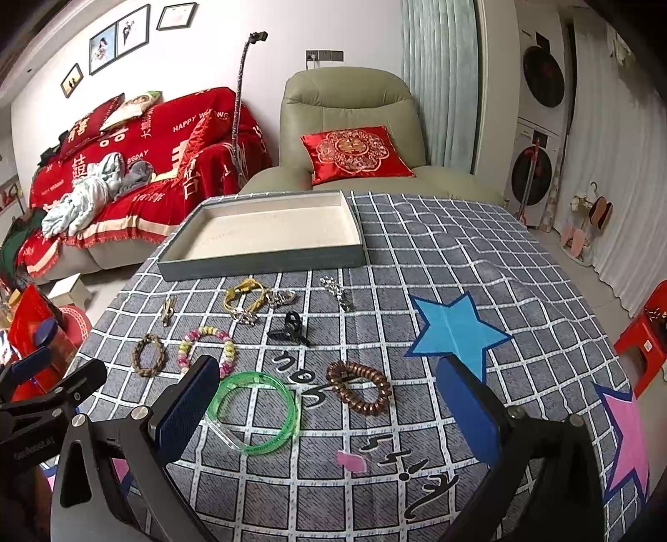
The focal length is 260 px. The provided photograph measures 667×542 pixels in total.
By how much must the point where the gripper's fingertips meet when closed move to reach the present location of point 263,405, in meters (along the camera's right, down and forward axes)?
(-0.054, 0.064, 0.065)

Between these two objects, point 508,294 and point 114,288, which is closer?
point 508,294

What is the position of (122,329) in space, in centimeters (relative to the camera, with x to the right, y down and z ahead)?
(-27.1, 5.9, 25.8)

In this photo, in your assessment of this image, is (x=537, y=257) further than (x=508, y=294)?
Yes

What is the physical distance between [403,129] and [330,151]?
1.657ft

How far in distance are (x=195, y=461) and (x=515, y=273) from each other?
0.460 metres

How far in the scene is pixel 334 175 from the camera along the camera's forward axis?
0.915 meters

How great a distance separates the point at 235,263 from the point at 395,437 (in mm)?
268

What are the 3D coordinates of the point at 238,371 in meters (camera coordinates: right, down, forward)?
(-0.082, 0.080, 0.220)

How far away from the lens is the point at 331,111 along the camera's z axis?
3.624ft

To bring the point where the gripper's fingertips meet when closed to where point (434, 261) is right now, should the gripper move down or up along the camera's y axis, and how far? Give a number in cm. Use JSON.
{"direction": "up", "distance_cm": 7.0}

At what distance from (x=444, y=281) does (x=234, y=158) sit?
935 mm

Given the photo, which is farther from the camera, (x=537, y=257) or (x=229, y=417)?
(x=537, y=257)

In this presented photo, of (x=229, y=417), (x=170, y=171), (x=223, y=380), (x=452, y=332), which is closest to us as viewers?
(x=229, y=417)

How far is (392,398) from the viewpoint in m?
0.195

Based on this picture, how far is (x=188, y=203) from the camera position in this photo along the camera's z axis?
0.868m

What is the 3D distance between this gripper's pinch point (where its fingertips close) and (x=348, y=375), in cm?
9.7

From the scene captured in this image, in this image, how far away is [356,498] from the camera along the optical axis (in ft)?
0.436

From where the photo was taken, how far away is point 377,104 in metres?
1.106

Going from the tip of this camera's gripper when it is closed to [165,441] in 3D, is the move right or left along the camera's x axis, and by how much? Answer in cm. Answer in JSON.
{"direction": "left", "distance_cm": 5.1}

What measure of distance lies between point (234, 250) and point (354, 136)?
905 millimetres

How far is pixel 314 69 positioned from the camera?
1.034m

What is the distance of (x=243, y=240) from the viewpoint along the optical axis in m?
0.395

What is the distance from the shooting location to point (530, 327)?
24.0 centimetres

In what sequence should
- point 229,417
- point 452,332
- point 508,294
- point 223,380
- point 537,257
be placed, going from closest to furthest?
1. point 229,417
2. point 223,380
3. point 452,332
4. point 508,294
5. point 537,257

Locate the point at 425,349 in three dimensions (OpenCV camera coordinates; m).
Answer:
(0.097, 0.063, 0.233)

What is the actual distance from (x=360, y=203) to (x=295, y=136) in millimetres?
875
